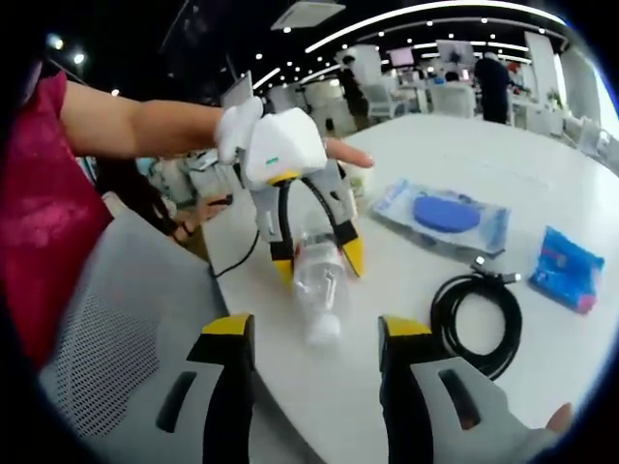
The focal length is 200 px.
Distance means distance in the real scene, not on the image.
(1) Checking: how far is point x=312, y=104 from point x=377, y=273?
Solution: 204.3 inches.
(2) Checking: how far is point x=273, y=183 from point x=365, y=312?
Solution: 6.0 inches.
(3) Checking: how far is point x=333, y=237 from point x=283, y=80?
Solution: 215.2 inches.
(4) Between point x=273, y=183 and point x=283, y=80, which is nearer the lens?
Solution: Point x=273, y=183.
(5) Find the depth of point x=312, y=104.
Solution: 173.3 inches.
